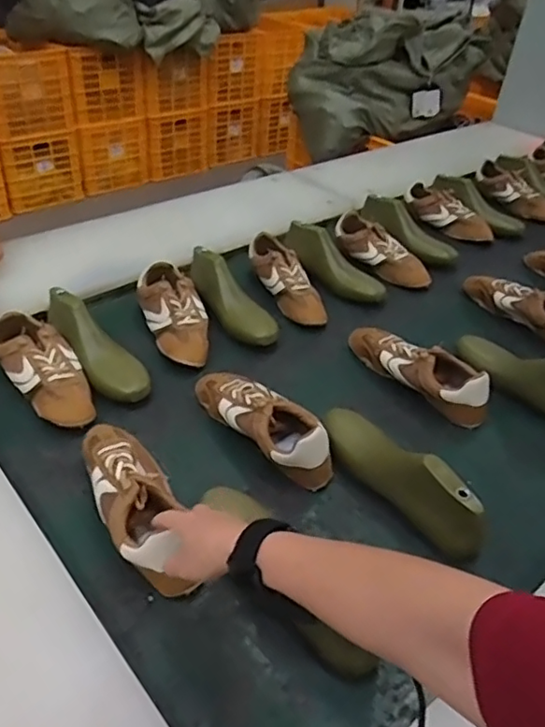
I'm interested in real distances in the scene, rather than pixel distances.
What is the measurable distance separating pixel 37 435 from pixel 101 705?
1.374 ft

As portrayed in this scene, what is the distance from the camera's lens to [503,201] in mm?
1636

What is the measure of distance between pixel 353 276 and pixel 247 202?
0.333 metres

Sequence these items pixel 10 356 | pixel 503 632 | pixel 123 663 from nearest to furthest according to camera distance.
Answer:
pixel 503 632, pixel 123 663, pixel 10 356

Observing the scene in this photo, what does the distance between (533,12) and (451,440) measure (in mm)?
1775

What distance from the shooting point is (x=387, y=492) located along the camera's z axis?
772 mm

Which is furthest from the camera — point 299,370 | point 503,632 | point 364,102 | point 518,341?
point 364,102

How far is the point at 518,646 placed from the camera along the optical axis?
301 mm

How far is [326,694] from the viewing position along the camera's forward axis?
1.951 ft

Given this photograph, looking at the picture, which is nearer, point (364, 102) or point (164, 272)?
point (164, 272)

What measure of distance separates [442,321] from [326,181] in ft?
2.067

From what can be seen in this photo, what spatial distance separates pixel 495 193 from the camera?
1.649 m

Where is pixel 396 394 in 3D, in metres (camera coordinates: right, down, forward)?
(0.202, 0.050, 0.973)

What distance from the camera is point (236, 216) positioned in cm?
128.2

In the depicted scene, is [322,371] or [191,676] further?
[322,371]

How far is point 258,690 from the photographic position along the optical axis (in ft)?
1.931

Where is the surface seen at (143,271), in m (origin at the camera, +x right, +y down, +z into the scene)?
(-0.242, -0.171, 1.106)

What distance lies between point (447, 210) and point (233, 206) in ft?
1.827

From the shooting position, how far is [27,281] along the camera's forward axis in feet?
3.517

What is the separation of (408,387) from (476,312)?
34.5 centimetres

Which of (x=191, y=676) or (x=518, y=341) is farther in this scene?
(x=518, y=341)

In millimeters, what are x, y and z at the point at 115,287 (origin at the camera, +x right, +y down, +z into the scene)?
(-296, -143, 1111)

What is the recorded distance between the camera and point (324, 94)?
6.457 feet
